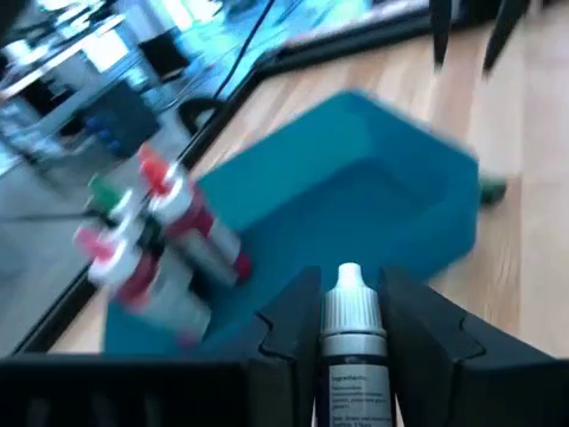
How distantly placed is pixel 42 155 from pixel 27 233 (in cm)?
76.0

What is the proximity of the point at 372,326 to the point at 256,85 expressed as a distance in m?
0.626

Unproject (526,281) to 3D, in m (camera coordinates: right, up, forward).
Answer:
(0.144, -0.040, 0.215)

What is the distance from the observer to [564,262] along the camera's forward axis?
0.694ft

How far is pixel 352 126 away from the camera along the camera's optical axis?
365mm

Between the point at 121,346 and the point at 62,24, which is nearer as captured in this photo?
the point at 121,346

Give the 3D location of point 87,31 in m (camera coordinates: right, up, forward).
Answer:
(-1.718, 1.595, 3.515)

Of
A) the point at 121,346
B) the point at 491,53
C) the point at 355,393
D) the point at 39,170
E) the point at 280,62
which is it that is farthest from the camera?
the point at 39,170

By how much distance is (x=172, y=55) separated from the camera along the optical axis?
3.839m

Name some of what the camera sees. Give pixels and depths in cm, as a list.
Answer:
- teal tray [339, 214]: 33.5 cm
- food coloring bottle [349, 336]: 8.7 cm

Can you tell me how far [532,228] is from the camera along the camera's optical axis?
0.777 feet

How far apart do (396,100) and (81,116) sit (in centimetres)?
337.4

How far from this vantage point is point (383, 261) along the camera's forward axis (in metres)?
0.215

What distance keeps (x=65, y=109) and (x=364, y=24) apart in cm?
327.1

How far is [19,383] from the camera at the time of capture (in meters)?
0.037

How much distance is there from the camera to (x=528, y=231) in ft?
0.777

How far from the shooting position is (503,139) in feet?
1.004

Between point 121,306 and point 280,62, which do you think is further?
point 280,62
